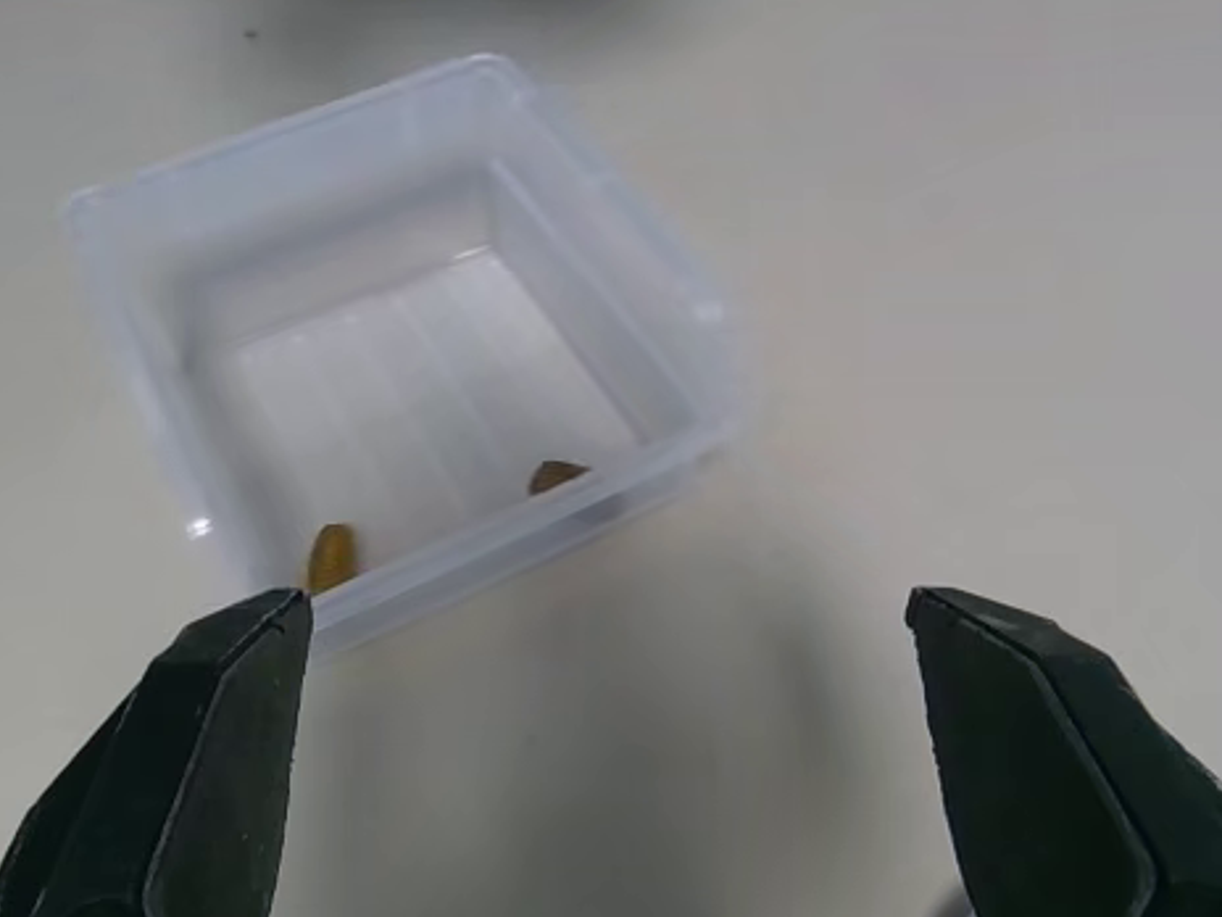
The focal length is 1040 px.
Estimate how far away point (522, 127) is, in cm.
24.9
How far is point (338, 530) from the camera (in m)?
0.21
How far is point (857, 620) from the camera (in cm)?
20.2
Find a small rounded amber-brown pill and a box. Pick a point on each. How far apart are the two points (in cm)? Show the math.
Small rounded amber-brown pill: pixel (335, 559), depth ~ 21.1 cm
Box: pixel (414, 396), depth ~ 24.0 cm
Offset across the image ~ 4.0 cm
Depth offset = 24.0 - 21.1 = 2.9 cm
Total distance = sqrt(offset across the image**2 + depth offset**2) = sqrt(4.0**2 + 2.9**2) = 4.9 cm
